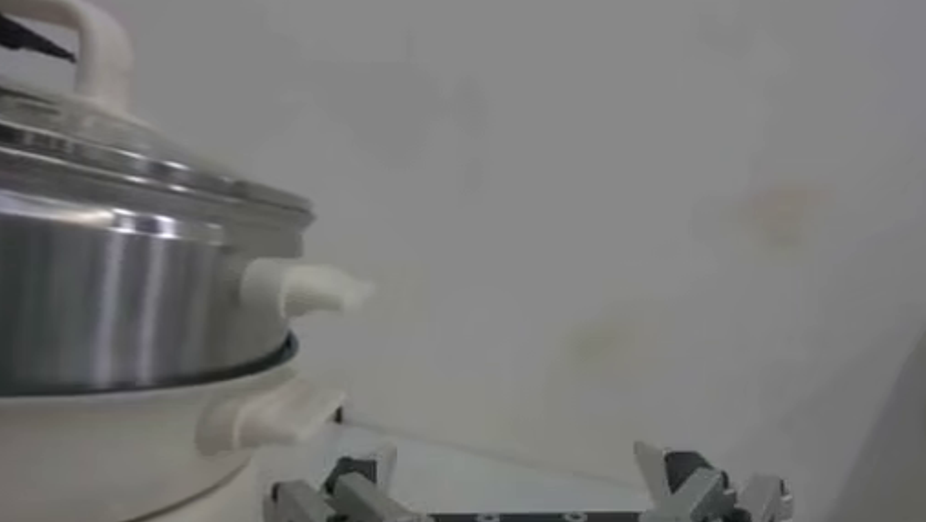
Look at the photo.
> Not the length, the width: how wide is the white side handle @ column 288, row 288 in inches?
Close to 0.8 inches.
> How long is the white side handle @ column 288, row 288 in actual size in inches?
Somewhere around 2.0 inches.
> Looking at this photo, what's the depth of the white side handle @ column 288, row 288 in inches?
The white side handle @ column 288, row 288 sits about 10.0 inches away.
